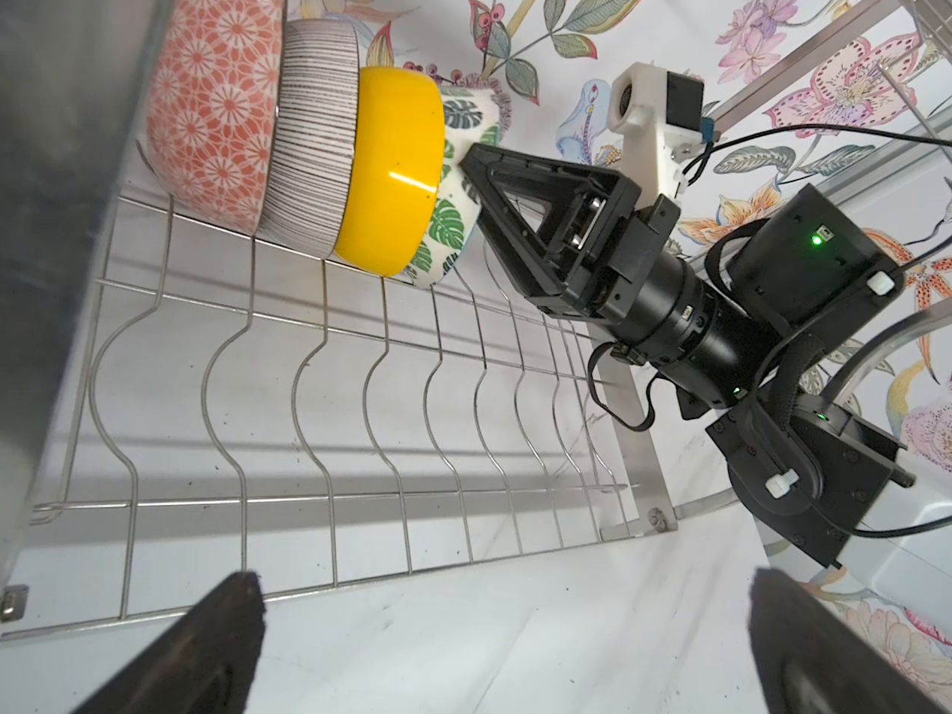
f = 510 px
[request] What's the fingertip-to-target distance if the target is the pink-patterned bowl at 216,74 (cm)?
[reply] 19.7 centimetres
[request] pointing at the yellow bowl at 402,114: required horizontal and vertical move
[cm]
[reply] left by 5.1 centimetres, then up by 5.9 centimetres
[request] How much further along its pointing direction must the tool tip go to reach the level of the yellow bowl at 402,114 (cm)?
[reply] 19.6 centimetres
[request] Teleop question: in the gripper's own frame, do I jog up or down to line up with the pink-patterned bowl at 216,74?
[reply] up
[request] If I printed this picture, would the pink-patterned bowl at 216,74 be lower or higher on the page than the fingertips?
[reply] higher
